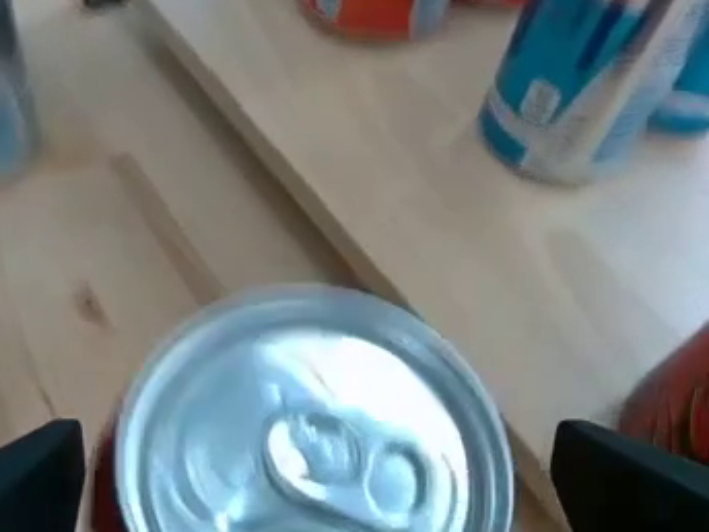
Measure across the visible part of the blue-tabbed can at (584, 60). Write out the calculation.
True span ≈ 5.0 cm
Edges: (516, 30), (664, 95)
Apparent span = √((664 - 516)² + (95 - 30)²) = 162 px
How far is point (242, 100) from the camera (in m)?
0.248
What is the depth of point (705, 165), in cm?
25.0
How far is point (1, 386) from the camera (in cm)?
22.4
